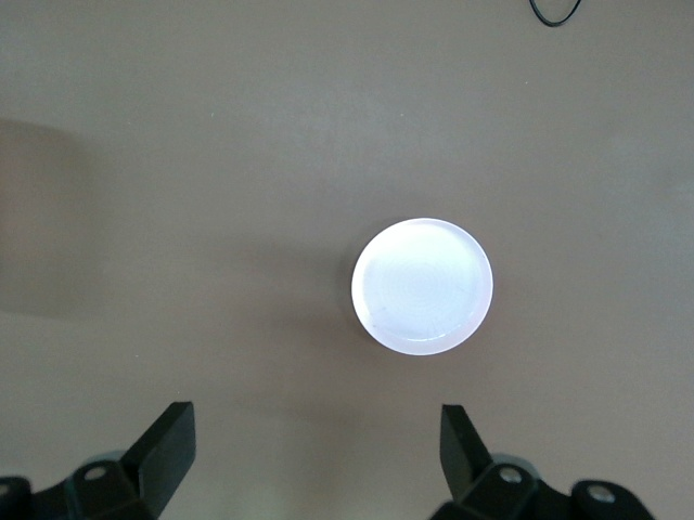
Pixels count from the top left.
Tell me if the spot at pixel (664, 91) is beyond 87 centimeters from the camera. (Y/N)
N
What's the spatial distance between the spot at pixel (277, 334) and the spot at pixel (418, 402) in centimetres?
It's about 22.4 centimeters.
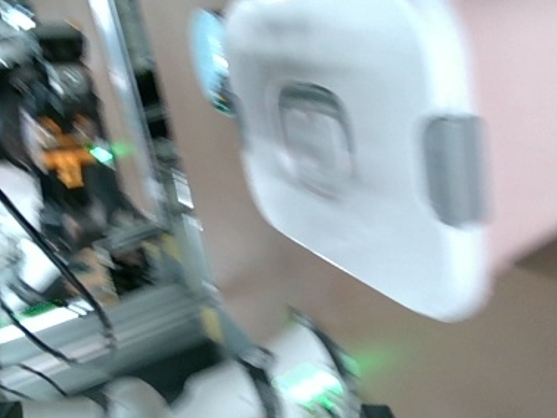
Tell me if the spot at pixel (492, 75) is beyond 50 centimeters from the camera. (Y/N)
N
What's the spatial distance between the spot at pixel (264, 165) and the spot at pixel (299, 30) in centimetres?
It's about 17.0 centimeters.
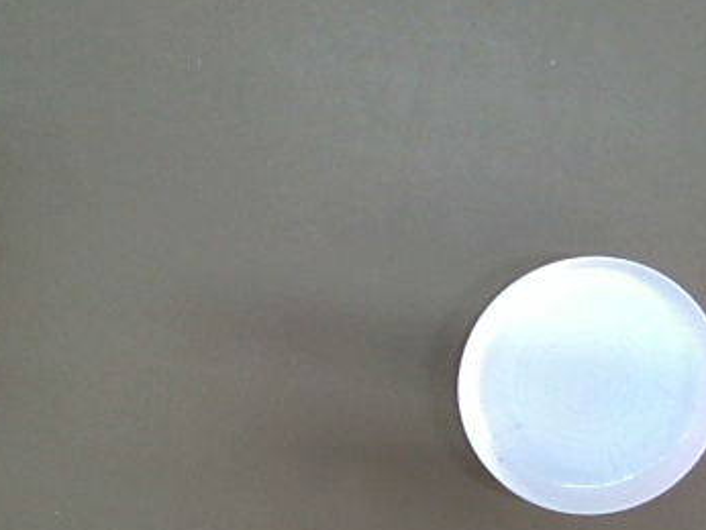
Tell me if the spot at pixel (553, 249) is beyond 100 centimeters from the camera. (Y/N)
N
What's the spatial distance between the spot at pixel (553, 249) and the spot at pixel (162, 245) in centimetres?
It's about 27.7 centimeters.
